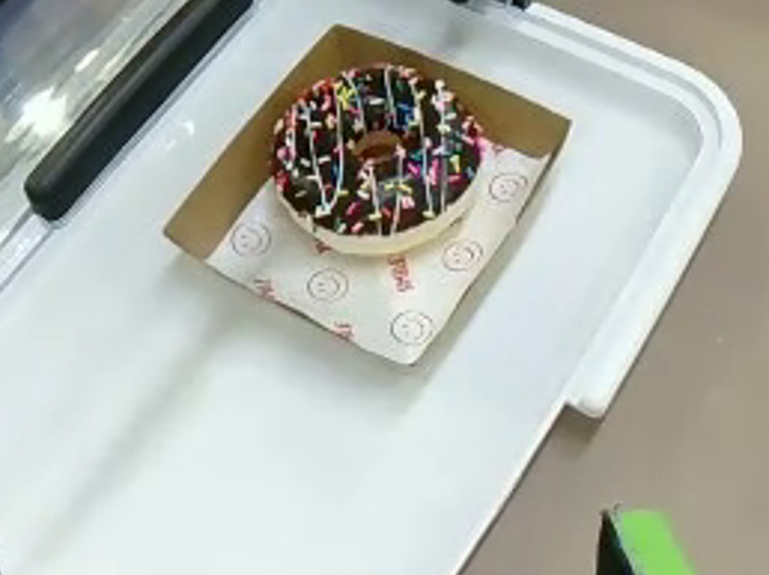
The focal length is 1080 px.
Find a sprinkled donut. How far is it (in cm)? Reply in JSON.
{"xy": [374, 153], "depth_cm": 48.8}
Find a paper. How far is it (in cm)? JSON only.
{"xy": [388, 305], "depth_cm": 46.3}
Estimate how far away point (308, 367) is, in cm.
46.0
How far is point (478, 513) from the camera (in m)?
0.412
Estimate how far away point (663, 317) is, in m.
0.451
